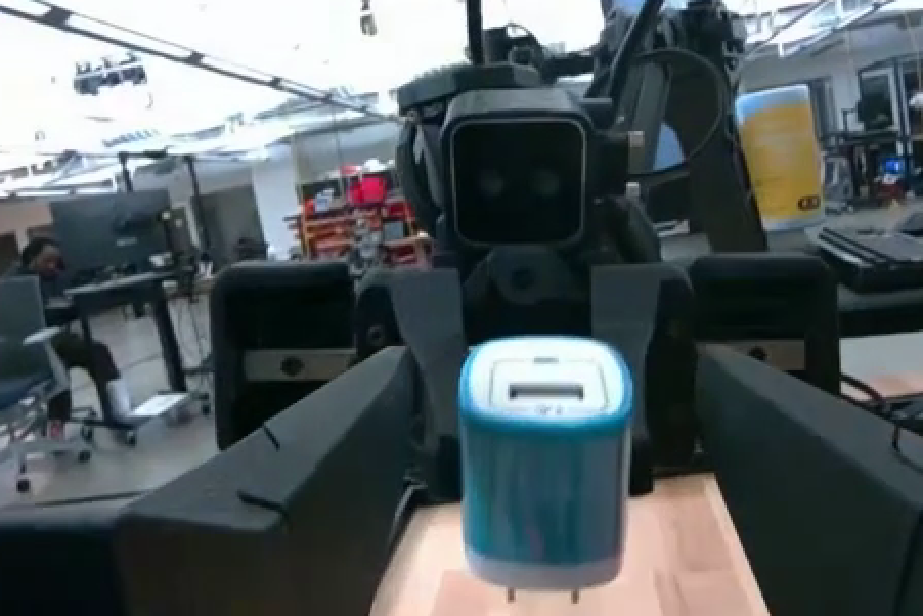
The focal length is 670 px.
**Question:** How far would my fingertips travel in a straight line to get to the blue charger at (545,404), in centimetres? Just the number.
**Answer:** 0.8

